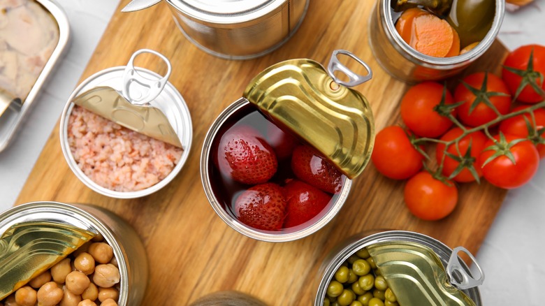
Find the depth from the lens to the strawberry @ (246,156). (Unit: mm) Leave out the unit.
388
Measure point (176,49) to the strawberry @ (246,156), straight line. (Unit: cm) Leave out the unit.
8.6
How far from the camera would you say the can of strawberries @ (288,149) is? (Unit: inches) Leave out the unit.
15.6
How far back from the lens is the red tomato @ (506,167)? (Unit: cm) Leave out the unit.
40.6
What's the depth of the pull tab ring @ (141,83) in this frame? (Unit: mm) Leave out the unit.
407
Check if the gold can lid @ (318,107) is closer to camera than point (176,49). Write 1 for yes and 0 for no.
1
